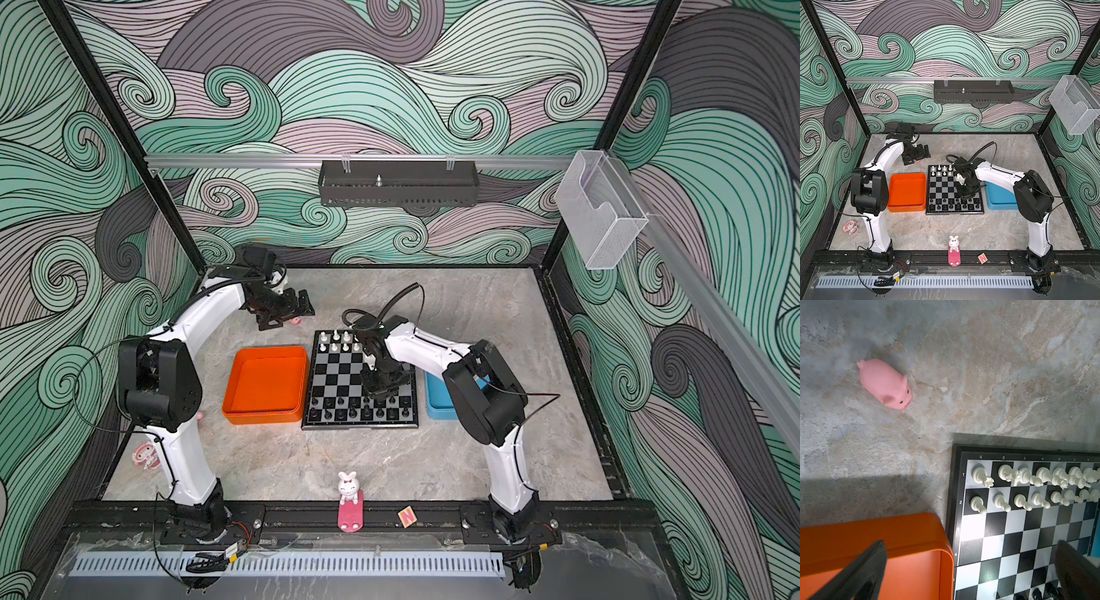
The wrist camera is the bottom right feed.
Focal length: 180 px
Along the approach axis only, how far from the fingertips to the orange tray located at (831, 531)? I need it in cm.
5.7 cm
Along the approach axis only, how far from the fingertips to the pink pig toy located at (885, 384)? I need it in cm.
9.9 cm
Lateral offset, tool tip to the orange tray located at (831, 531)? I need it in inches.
left 5.1 in
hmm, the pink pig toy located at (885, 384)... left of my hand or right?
left
